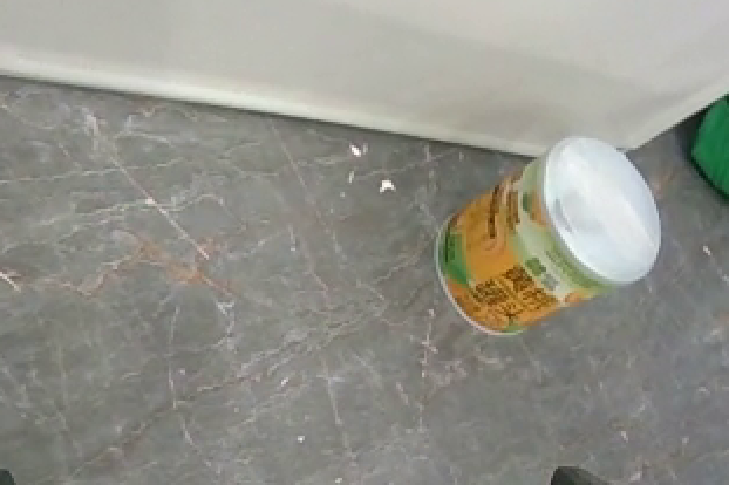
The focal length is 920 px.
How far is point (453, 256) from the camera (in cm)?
47.5
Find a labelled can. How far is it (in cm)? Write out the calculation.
Pixel: (563, 233)
Edge pixels: (455, 306), (644, 180)
Apparent span = √((644 - 455)² + (306 - 180)²) = 227 px
Real span ≈ 11.1 cm
Depth = focal length × real span / apparent span = 920 × 11.1 / 227 = 45.0 cm
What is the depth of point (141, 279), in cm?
39.6
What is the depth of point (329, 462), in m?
0.417
